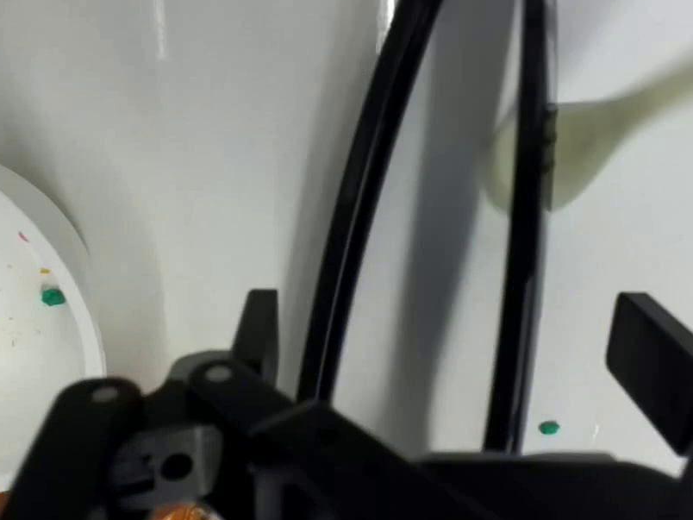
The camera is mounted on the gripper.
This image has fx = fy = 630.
the point at [436, 470]-to-point at [683, 115] depth gap (centimetres):
11.9
distance between the point at [672, 76] and the cream spoon at [583, 141] (centimetres):
3.3
Distance (the counter at [217, 143], the point at [683, 115]) (centimetres):
16.1
d(the point at [589, 311], the point at [436, 470]) (centimetres):
17.4
the point at [360, 187] to the point at [156, 134] straight line (centimetres):
8.0
viewer distance to the counter at [217, 143] (centimetres):
23.5
the cream spoon at [583, 141] distance from viewpoint (centimetres):
21.7
